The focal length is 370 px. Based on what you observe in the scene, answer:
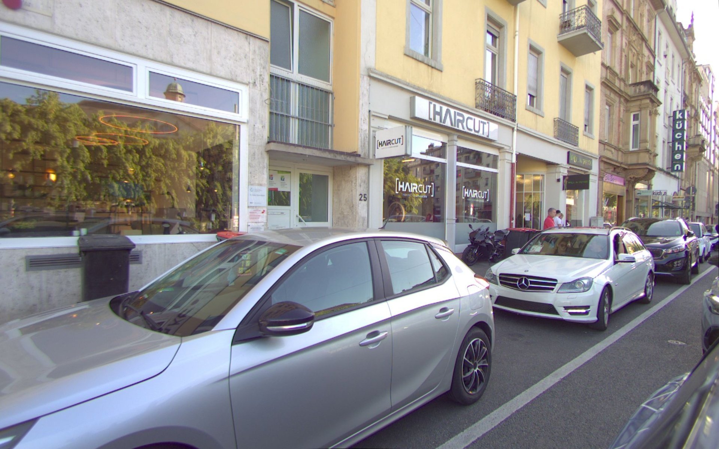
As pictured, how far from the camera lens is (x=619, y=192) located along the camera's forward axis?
67.8ft

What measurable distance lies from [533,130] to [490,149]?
2.49 metres

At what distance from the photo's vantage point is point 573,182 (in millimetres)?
15450

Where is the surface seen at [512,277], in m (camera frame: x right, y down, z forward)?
(2.41, 0.85, 5.69)

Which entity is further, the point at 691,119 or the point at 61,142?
the point at 691,119

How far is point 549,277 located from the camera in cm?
539

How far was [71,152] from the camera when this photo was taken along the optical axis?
12.9m

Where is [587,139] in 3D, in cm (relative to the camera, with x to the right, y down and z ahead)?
(1074, -360, 1715)

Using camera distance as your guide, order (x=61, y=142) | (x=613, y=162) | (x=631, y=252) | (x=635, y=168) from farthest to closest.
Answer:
(x=635, y=168) > (x=613, y=162) > (x=61, y=142) > (x=631, y=252)

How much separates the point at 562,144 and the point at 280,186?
1292 cm

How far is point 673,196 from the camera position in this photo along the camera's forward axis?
103 ft

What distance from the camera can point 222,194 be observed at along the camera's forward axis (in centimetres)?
744

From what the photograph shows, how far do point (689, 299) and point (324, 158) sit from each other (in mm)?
7613

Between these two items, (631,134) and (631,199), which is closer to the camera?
(631,134)

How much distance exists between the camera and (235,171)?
6.72 meters

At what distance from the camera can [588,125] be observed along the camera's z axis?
18.3m

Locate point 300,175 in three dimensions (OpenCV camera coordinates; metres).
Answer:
(-1.18, -0.94, 8.09)

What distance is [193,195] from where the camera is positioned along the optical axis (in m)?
8.86

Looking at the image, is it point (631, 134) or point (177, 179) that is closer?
point (177, 179)

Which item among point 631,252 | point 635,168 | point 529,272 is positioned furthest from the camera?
point 635,168

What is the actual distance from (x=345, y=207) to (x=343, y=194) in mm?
304

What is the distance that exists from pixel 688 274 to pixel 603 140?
1155 centimetres

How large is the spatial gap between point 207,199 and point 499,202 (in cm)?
921
